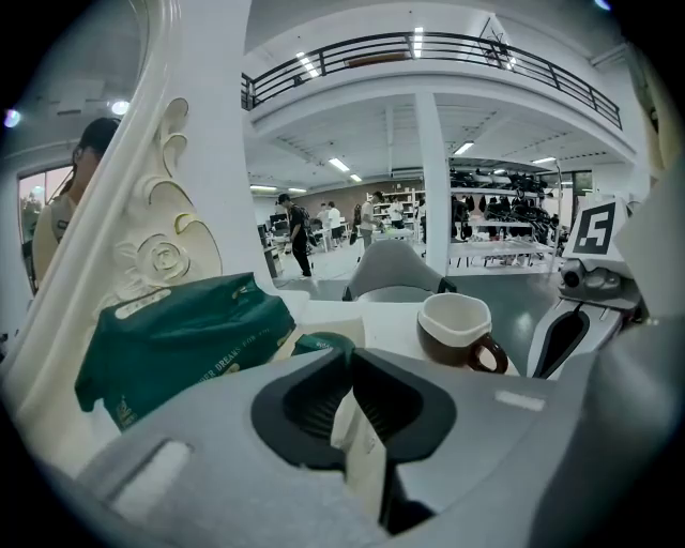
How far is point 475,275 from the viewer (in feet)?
7.009

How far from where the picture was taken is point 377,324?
0.929ft

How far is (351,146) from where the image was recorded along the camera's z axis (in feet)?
9.481

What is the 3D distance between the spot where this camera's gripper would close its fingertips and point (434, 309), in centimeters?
16.0

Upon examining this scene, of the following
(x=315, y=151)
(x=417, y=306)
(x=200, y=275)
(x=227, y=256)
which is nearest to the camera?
(x=200, y=275)

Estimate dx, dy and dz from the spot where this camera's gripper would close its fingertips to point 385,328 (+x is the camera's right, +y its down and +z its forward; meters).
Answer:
(0.063, 0.046, 0.161)

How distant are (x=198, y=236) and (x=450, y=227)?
7.382 ft

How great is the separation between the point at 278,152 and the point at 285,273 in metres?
2.445

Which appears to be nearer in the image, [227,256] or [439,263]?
[227,256]

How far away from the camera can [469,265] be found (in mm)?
2642

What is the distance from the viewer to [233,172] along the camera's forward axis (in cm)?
25.9

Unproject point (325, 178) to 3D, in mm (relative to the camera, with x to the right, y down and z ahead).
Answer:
(-522, -2515, 3990)

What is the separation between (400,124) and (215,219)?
10.858 ft

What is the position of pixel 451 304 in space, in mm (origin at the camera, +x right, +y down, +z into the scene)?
(157, 49, 213)

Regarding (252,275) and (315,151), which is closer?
(252,275)

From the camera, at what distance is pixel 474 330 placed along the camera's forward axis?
0.460 feet

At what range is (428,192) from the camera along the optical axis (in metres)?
1.686

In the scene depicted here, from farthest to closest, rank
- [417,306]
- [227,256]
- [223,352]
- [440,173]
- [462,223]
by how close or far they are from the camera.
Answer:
[462,223], [440,173], [417,306], [227,256], [223,352]

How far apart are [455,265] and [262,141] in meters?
4.013

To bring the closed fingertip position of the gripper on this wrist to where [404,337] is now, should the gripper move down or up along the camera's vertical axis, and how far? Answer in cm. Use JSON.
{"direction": "down", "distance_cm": 5.4}

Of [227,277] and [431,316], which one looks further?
[431,316]

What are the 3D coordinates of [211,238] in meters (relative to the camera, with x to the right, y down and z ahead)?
(-0.193, -0.048, 0.192)

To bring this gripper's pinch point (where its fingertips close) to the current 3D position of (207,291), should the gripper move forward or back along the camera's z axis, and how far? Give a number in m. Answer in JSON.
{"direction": "back", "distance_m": 0.029}

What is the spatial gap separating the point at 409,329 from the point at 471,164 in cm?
274.1

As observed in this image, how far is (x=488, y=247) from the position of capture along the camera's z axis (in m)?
2.178

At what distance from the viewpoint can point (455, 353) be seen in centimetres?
15.4

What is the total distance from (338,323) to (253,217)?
0.303 m
